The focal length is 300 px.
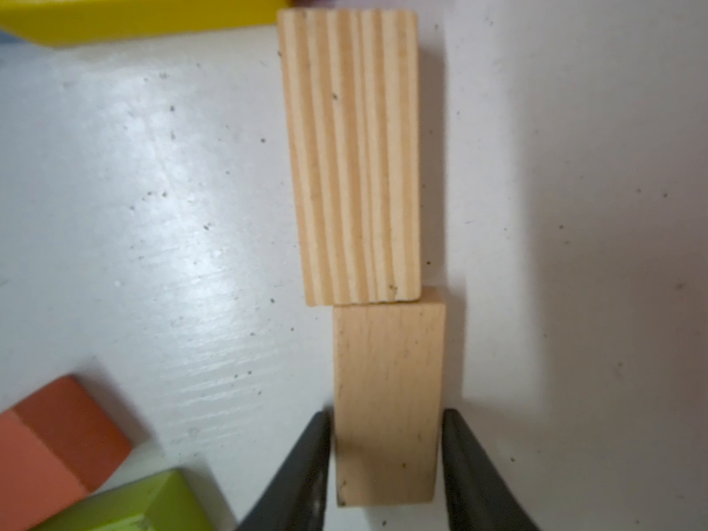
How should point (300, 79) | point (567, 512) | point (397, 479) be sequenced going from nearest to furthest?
point (300, 79) < point (397, 479) < point (567, 512)

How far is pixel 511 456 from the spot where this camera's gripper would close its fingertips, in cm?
5.2

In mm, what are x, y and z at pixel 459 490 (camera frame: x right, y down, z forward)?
(28, 56, 77)

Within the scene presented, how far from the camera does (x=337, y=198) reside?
2.81 inches

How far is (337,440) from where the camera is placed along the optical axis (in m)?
0.087

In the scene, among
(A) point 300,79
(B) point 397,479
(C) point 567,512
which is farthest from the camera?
(C) point 567,512

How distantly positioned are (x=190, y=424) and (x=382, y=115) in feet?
0.346

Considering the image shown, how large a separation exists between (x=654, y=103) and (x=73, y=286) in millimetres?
174

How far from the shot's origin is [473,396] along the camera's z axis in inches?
3.93

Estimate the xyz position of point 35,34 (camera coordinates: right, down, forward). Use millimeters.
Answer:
(-70, -48, 72)

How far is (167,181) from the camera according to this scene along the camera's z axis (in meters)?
0.085

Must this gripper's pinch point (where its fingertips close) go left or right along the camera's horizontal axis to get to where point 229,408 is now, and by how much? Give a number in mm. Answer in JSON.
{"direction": "left", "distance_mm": 50}

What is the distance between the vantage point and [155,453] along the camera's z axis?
0.105 meters

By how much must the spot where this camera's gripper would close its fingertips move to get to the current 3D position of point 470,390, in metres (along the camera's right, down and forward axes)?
(0.030, -0.009, 0.004)

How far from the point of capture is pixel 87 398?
9.9 cm

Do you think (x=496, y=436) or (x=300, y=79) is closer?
(x=300, y=79)

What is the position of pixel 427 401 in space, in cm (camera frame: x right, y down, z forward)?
(2.2, 3.6, 8.4)

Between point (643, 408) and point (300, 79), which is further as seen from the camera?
point (643, 408)

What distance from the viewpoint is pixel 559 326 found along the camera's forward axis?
0.306 feet

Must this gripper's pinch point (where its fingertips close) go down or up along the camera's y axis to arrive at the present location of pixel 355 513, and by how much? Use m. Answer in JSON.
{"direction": "down", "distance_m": 0.036}

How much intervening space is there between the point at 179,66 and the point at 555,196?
0.108m

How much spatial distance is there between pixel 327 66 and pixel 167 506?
12.5 cm

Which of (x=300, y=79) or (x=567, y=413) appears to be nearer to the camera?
(x=300, y=79)

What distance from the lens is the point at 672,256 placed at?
3.43 inches

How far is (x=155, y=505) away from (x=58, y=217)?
81 millimetres

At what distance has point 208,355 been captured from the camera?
97 mm

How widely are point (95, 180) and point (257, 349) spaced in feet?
0.198
